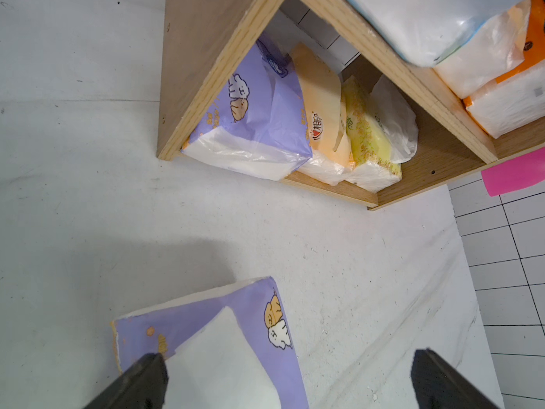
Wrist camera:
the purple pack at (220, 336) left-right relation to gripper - Left
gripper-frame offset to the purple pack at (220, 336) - 0.031 m to the left, 0.030 m down and 0.034 m forward
